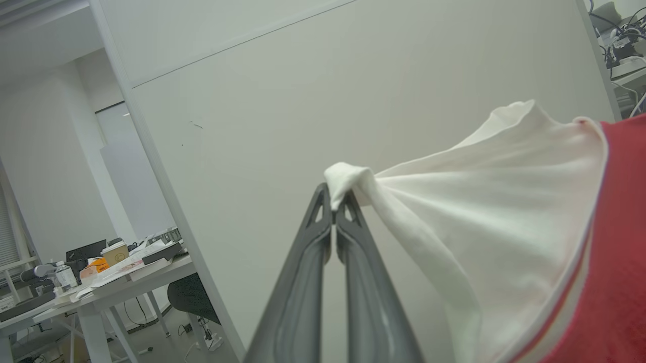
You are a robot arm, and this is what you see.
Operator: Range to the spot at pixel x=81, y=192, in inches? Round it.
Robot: 91 inches
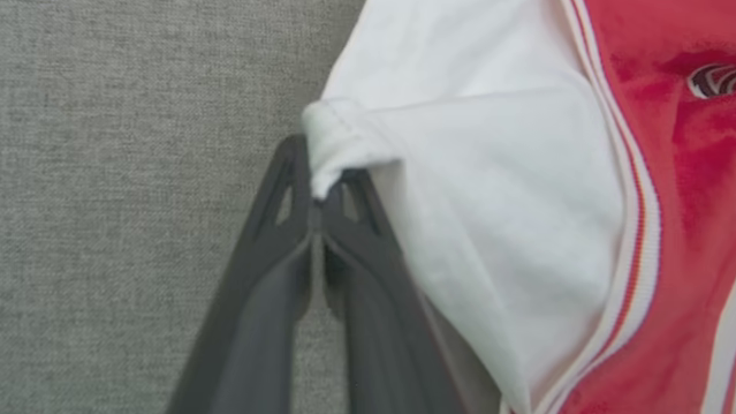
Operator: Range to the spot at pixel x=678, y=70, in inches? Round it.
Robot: 9 inches
